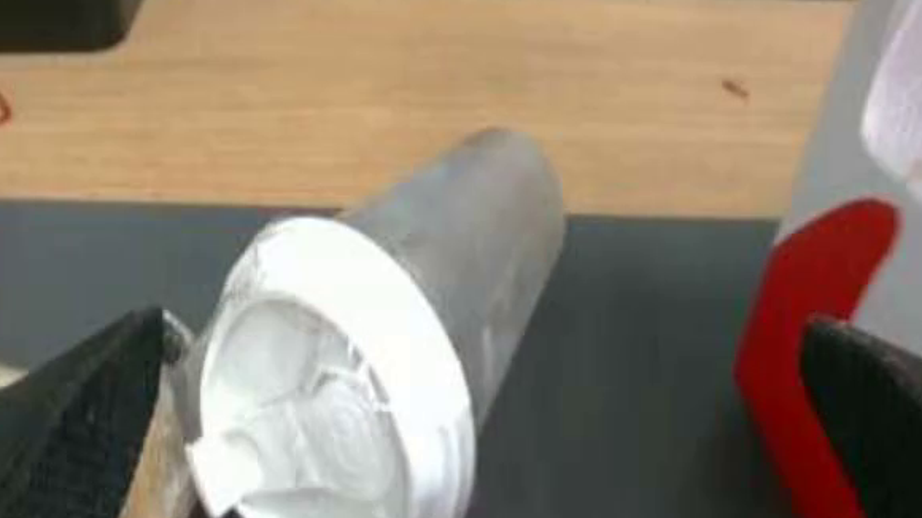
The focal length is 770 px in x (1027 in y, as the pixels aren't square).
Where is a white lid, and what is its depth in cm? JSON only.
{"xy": [333, 390], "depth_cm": 22.2}
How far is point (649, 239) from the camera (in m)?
0.379
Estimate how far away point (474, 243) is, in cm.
26.5
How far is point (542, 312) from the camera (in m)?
0.343
